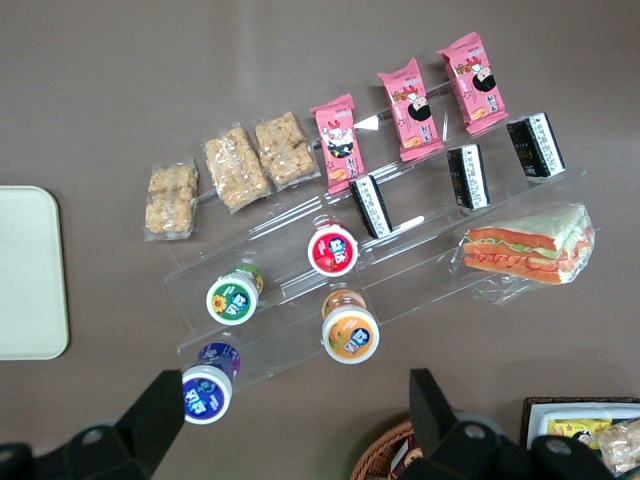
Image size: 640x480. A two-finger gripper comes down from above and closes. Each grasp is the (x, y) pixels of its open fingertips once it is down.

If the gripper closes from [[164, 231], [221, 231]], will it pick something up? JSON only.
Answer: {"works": false, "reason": "finger_hits_object"}

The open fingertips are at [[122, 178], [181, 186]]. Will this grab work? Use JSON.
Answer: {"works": false, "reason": "finger_hits_object"}

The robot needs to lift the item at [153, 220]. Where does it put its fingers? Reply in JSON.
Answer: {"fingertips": [[143, 200], [203, 201]]}

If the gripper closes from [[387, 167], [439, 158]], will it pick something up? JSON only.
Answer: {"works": false, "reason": "slips"}

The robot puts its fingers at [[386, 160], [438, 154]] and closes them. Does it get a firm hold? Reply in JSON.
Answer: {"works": false, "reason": "off_balance"}

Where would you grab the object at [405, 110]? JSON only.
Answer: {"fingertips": [[381, 122], [433, 113]]}

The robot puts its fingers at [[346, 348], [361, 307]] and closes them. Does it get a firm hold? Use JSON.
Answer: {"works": false, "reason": "too_narrow"}

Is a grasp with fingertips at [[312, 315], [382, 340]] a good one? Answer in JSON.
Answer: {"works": true}

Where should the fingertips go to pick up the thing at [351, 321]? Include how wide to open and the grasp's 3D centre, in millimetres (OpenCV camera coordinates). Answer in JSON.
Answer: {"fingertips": [[313, 335], [383, 317]], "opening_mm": 75, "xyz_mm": [25, 89, 400]}

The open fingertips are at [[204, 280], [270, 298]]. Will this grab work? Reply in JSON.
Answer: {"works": true}

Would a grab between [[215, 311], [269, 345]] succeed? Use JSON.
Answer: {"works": false, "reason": "finger_hits_object"}

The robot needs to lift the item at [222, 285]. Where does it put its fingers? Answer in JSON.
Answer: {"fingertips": [[210, 276], [262, 313]]}

